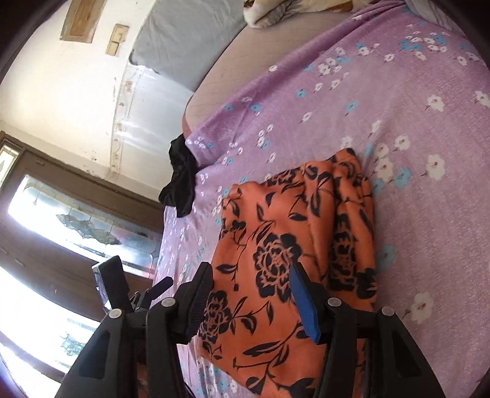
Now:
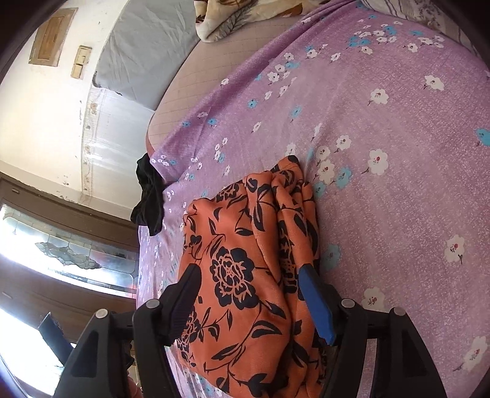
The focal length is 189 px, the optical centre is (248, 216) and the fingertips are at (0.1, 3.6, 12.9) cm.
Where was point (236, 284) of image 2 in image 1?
[281, 274]
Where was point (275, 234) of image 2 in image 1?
[330, 226]
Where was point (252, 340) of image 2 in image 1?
[299, 341]
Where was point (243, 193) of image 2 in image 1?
[301, 180]
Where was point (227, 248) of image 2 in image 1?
[277, 234]
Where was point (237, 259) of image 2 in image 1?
[287, 245]
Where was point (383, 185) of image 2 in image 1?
[440, 190]
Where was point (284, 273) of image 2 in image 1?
[340, 269]
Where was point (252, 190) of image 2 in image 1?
[312, 177]
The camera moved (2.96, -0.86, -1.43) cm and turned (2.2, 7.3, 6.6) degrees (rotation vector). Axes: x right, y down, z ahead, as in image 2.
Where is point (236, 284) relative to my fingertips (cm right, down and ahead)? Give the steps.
Same point in image 1: (281, 274)
Lens distortion: too large to triangulate
Estimated depth ≈ 16.9 cm
Right of the camera ≈ -1.1 cm
Down from the camera ≈ 6.4 cm
Offset = (right, down, depth) - fingertips = (-1.1, 6.4, 16.9) - (0.1, 3.6, 12.9) = (-1.2, 2.8, 4.0) cm
Would the fingertips close on that exact spot? no
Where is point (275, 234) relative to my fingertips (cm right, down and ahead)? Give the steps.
Same point in image 1: (330, 226)
Lens distortion: too large to triangulate
Estimated depth ≈ 15.7 cm
Right of the camera = (x - centre x) * depth / focal length = (275 - 248) * 15.7 / 189 = 2.2 cm
Down from the camera = (y - centre y) * depth / focal length = (234 - 216) * 15.7 / 189 = 1.5 cm
Offset = (right, down, depth) - fingertips = (2.2, 1.5, 15.7) - (0.1, 3.6, 12.9) = (2.1, -2.1, 2.8) cm
Would the fingertips close on that exact spot? no
